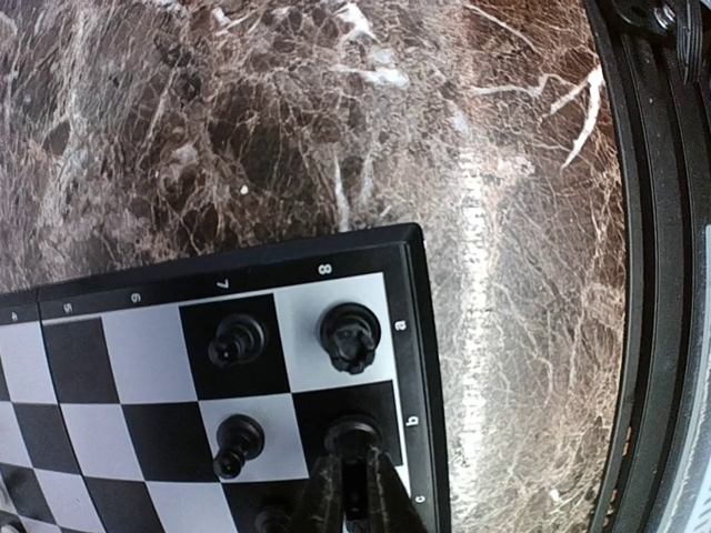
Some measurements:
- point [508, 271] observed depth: 0.129 m
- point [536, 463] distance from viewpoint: 0.130 m
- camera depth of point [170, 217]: 0.128 m
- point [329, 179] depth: 0.128 m
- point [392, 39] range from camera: 0.127 m
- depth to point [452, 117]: 0.128 m
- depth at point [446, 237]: 0.128 m
